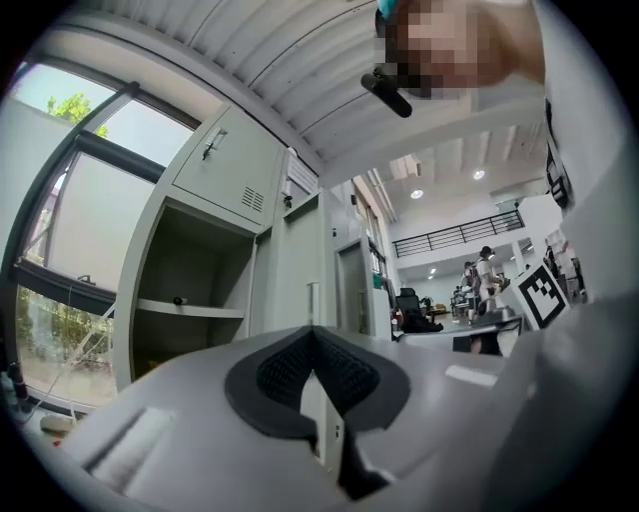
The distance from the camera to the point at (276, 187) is 50 centimeters.
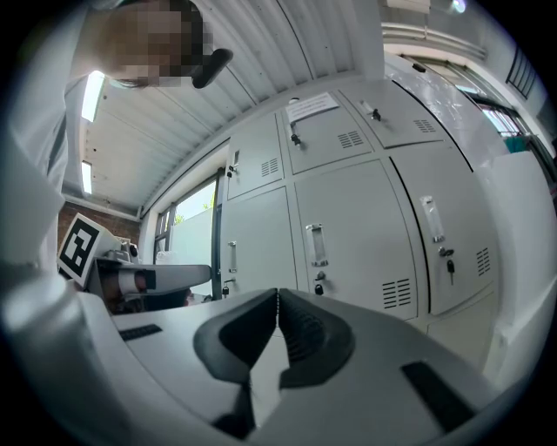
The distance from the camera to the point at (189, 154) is 169 centimeters.
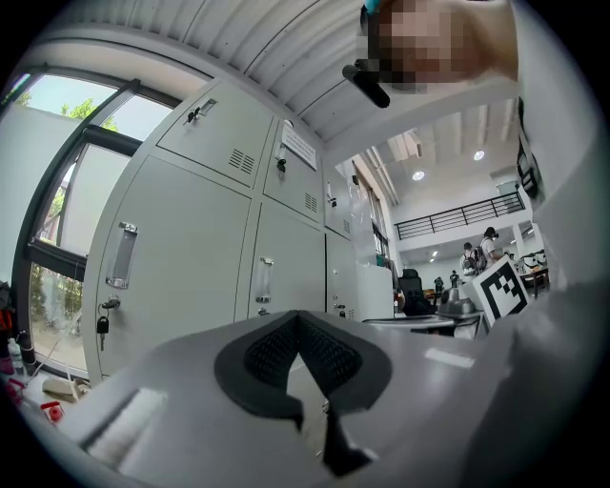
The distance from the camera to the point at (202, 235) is 25 centimeters.
